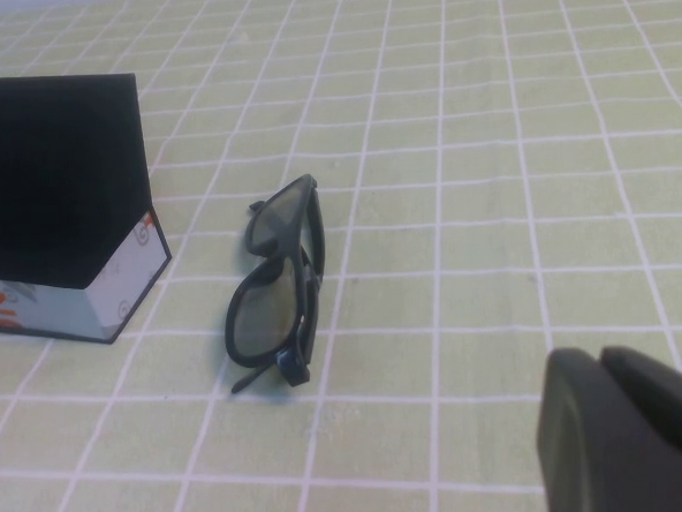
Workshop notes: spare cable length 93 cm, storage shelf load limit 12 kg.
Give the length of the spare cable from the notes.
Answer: 93 cm
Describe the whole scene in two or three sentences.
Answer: A pair of dark sunglasses lies on a pale yellowish surface marked with a grid of light lines. To the left, partly cut off by the edge, is a black box-like object with a patterned light-coloured band near its base. A dark, blurry shape, likely part of the gripper, shows at the lower right.
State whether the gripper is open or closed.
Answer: It's unclear, because only a dark, blurry part of what seems to be the gripper is visible at the lower right.
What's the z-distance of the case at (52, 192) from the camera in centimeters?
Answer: 36.8 cm
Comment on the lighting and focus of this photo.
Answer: The lighting is fairly even, and the sunglasses are reasonably sharp while the dark shape at the lower right is blurred.
